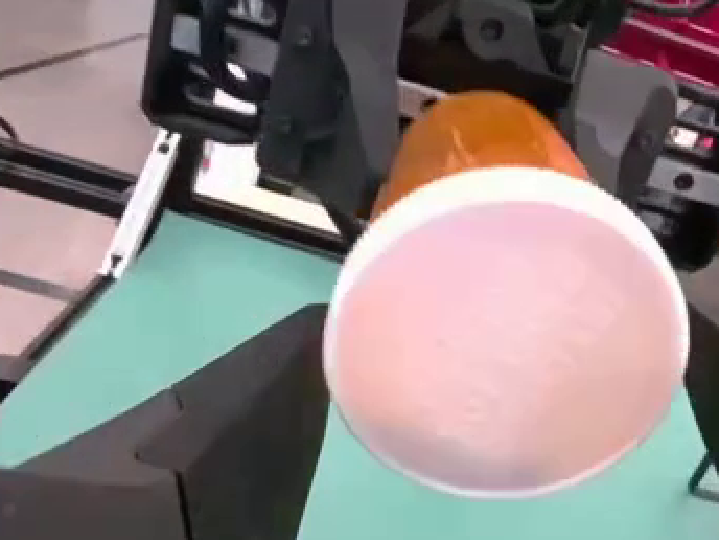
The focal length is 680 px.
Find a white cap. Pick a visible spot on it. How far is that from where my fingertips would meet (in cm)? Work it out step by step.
Where the fingertips would meet: pixel (506, 328), depth ≈ 10.9 cm
White cap: pixel (508, 317), depth ≈ 8.3 cm
Ahead = object depth − fingertip depth = 8.3 − 10.9 = -2.6 cm
Right of the fingertips ≈ -0.2 cm
Down from the fingertips ≈ -0.6 cm
Total distance = √(ahead² + right² + down²) = √((-2.6)² + (-0.2)² + (-0.6)²) = 2.7 cm
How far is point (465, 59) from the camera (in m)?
0.201
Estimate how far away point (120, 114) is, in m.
3.123
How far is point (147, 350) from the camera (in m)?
0.510
